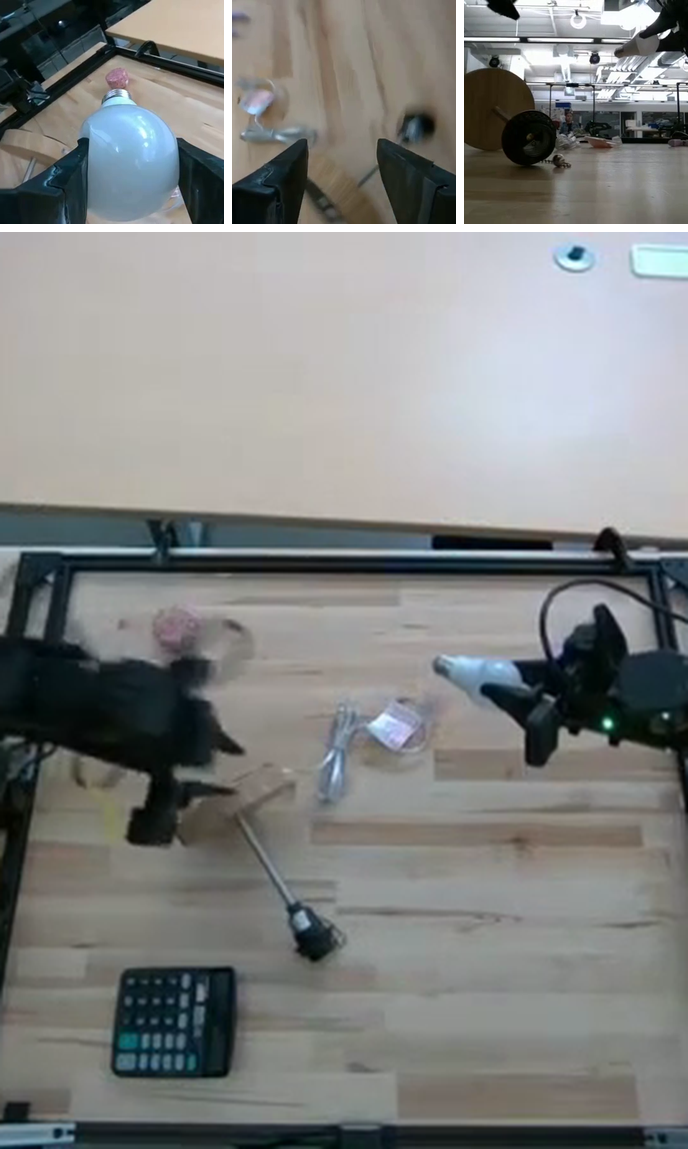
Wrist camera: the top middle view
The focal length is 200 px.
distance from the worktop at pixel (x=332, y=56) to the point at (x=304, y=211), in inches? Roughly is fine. The worktop at pixel (x=332, y=56) and the point at (x=304, y=211) sit about 13 in from each other.
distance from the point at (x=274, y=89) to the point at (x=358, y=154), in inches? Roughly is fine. The point at (x=274, y=89) and the point at (x=358, y=154) sit about 9 in from each other.
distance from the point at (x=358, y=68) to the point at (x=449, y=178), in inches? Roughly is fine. The point at (x=358, y=68) and the point at (x=449, y=178) sit about 16 in from each other.
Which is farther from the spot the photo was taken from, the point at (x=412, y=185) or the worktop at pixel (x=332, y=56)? Between the point at (x=412, y=185) and the worktop at pixel (x=332, y=56), the object deeper in the scene is the worktop at pixel (x=332, y=56).
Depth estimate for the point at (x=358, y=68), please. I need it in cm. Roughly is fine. In this image, the depth of the point at (x=358, y=68) is roughly 45 cm.
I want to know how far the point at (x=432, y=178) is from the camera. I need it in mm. The camera is separated from the point at (x=432, y=178) by 68 mm.
